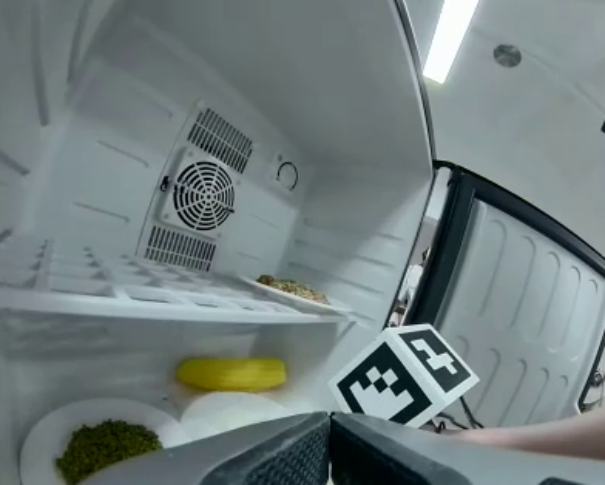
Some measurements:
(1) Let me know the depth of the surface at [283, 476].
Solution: Approx. 0.05 m
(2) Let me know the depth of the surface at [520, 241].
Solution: Approx. 0.27 m
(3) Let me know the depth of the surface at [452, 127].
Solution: Approx. 2.18 m
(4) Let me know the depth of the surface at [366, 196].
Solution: Approx. 0.36 m
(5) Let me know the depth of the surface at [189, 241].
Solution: Approx. 0.28 m
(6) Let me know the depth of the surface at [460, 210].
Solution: Approx. 0.28 m
